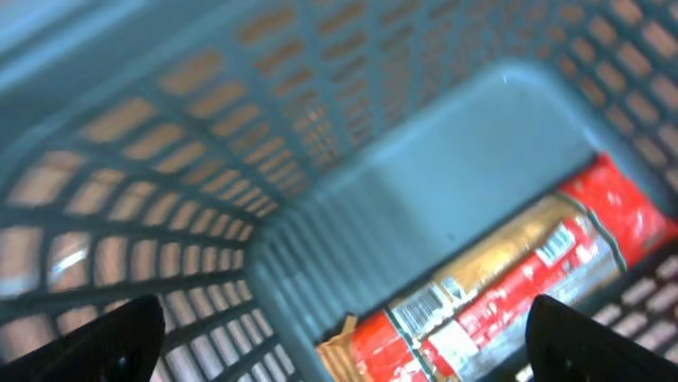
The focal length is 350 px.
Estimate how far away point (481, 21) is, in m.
0.249
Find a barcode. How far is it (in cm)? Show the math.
Pixel: (558, 244)
Edges: (542, 258), (569, 231)
Size in pixels = √((569 - 542)² + (258 - 231)²) = 38 px
True size ≈ 3.1 cm
Distance = focal length · true size / size in pixels = 350 · 3.1 / 38 = 28.6 cm
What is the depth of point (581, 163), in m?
0.318
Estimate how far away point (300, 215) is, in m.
0.335
